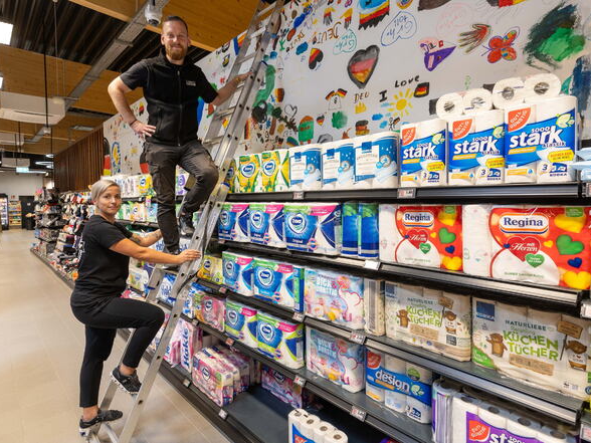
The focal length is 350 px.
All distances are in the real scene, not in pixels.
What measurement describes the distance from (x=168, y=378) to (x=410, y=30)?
11.6 feet

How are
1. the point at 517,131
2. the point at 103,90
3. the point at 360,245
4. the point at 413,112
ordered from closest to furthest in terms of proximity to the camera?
the point at 517,131, the point at 360,245, the point at 413,112, the point at 103,90

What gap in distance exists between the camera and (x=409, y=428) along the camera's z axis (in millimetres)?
1677

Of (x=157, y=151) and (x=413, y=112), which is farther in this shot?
(x=157, y=151)

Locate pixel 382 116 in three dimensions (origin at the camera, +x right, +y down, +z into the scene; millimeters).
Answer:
(589, -712, 2368)

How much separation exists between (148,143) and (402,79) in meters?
1.97

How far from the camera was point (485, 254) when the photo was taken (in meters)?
1.37

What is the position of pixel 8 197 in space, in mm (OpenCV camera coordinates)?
(-19936, -1681, 25437)

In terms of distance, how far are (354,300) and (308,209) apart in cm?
59

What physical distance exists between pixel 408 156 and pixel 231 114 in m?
1.85

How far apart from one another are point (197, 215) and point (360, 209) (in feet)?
5.64

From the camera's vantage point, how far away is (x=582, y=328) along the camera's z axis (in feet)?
3.96

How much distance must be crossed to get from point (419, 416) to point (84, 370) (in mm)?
2257

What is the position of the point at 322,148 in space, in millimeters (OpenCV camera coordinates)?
(160, -434, 2089)

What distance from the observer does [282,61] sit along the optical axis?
319 centimetres

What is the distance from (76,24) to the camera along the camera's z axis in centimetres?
530

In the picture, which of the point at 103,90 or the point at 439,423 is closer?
the point at 439,423

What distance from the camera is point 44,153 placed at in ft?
54.8

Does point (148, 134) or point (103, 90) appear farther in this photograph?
point (103, 90)

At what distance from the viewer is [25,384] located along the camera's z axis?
3.45 meters

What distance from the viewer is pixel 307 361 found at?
7.51 ft

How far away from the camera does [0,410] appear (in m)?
3.03

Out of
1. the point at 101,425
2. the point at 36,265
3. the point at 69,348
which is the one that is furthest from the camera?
the point at 36,265
